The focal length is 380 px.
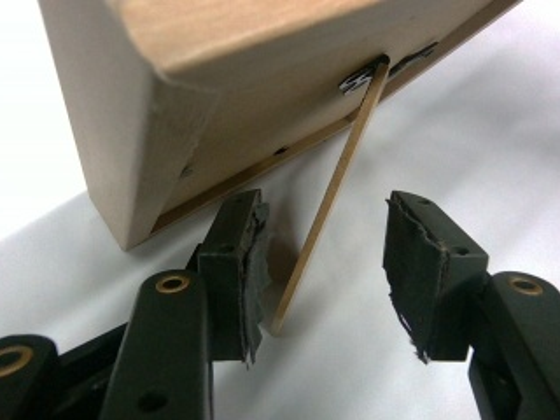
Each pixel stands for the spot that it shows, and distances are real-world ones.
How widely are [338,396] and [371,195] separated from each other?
84mm

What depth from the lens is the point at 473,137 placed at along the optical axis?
0.200 metres

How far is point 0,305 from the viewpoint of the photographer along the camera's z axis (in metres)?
0.122

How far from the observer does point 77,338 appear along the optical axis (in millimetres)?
121

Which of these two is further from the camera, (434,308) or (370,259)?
(370,259)

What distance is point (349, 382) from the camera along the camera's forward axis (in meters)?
0.126

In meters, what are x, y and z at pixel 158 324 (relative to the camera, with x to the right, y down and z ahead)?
(-0.019, 0.018, 0.059)

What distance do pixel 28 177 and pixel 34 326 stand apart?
5.9 centimetres

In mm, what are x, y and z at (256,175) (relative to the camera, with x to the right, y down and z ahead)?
(-10, -14, 162)

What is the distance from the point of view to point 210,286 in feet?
0.239

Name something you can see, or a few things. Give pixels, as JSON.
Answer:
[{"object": "thin wooden strip", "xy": [331, 191]}, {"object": "small metal fitting", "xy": [361, 79]}]

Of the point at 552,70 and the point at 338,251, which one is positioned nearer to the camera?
the point at 338,251

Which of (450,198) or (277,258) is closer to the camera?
(277,258)

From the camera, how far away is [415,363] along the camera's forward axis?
132 mm

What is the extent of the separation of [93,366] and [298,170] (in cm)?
12.0

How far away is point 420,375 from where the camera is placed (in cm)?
13.0

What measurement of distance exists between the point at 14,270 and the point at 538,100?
0.920 ft

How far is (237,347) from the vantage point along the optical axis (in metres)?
0.076
